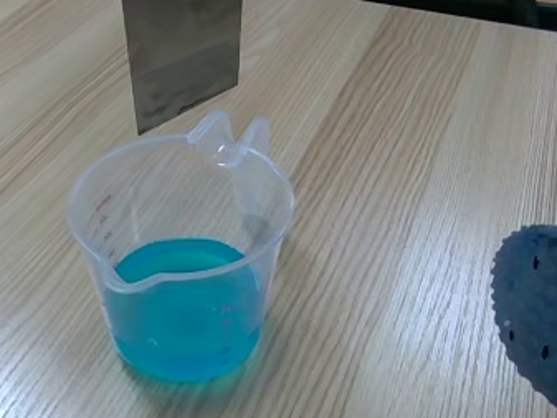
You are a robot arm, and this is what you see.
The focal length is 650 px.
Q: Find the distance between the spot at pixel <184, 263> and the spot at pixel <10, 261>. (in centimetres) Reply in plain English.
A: The real-world distance between the spot at pixel <184, 263> and the spot at pixel <10, 261> is approximately 10.4 centimetres.
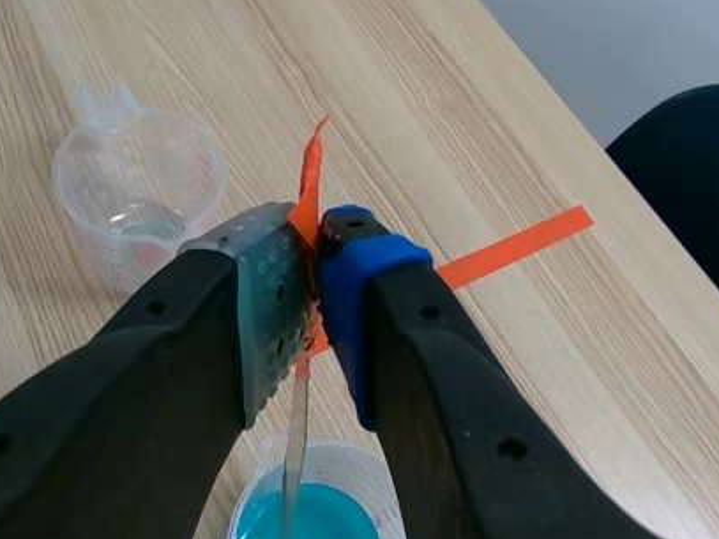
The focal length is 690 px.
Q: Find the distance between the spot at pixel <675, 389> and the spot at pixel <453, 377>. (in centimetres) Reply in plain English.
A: The real-world distance between the spot at pixel <675, 389> and the spot at pixel <453, 377> is approximately 49.1 centimetres.
